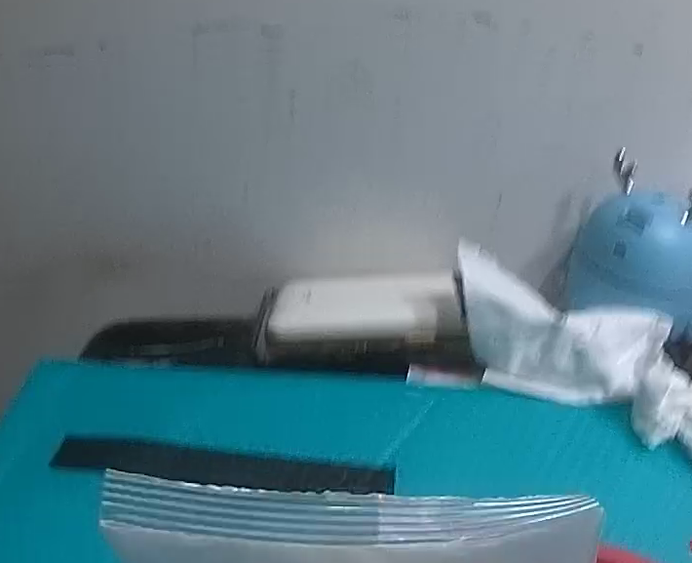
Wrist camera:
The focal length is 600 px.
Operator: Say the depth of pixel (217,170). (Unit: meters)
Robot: 0.373 meters.
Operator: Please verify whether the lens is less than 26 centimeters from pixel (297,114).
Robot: Nope.
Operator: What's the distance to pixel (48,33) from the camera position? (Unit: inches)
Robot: 13.0 inches.
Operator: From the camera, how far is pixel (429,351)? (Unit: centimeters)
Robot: 34.8 centimeters.
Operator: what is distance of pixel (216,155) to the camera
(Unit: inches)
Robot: 14.5 inches.
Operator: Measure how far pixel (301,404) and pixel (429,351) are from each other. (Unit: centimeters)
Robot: 8.3 centimeters.
